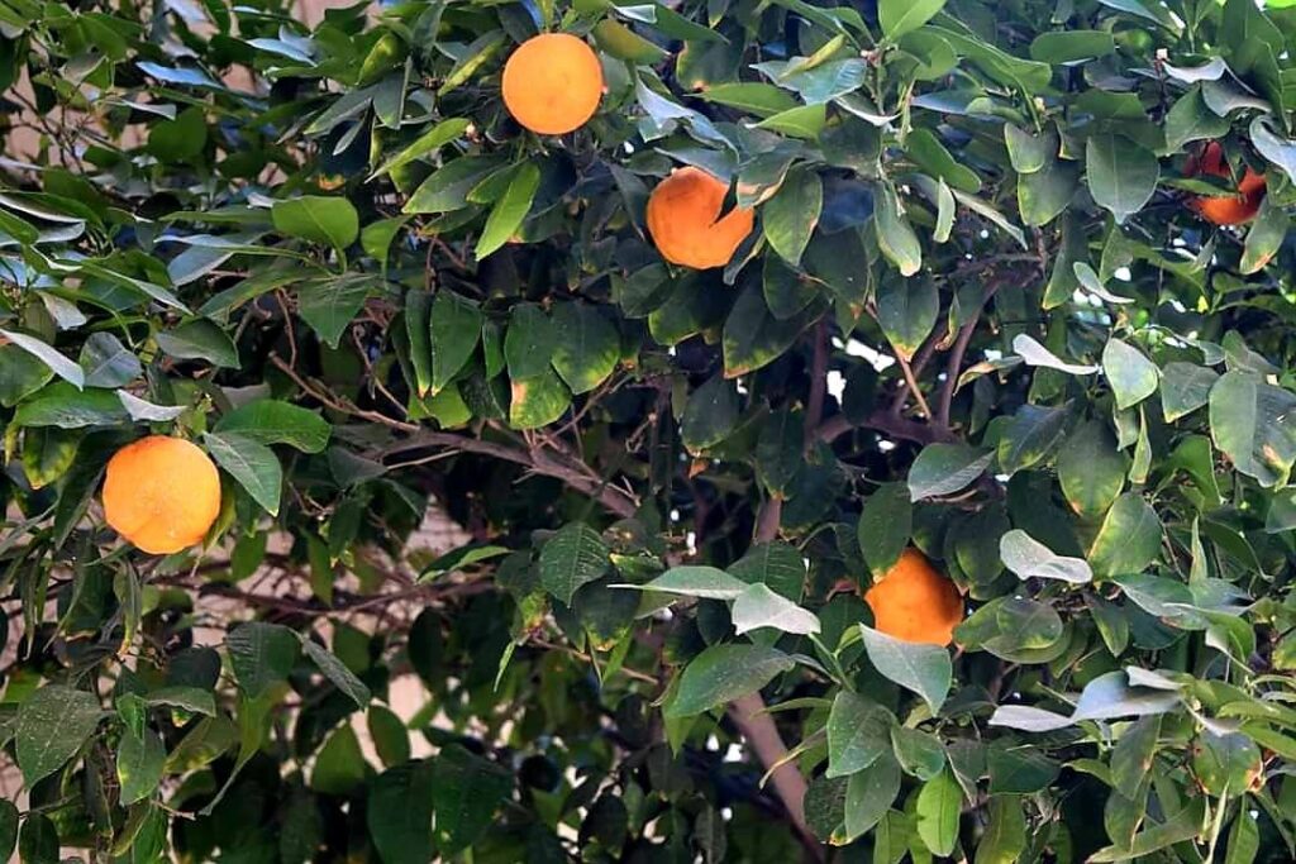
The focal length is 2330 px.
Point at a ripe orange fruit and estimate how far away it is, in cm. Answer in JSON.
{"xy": [161, 493], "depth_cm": 147.1}
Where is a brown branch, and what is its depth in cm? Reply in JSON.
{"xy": [525, 461], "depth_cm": 181.7}
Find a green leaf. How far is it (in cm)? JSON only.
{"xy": [724, 677], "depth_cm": 142.6}
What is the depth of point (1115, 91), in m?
1.553
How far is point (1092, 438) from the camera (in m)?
1.507
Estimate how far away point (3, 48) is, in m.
1.774
